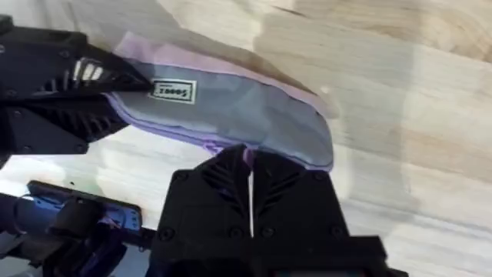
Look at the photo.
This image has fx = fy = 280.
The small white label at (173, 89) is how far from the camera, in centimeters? 24.9 cm.
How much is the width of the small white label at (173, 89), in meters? 0.020 m.
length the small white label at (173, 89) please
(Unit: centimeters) 3.7 cm.
